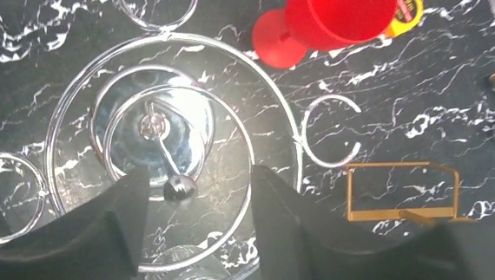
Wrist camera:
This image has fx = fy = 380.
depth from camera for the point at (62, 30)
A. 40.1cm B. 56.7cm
A. 40.1cm
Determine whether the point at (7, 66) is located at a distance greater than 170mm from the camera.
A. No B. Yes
B. Yes
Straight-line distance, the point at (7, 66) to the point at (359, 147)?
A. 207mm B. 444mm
B. 444mm
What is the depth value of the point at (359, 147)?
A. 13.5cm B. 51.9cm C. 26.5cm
B. 51.9cm
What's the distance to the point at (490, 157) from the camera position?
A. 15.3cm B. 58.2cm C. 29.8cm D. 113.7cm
B. 58.2cm
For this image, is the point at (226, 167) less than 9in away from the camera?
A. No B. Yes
A. No
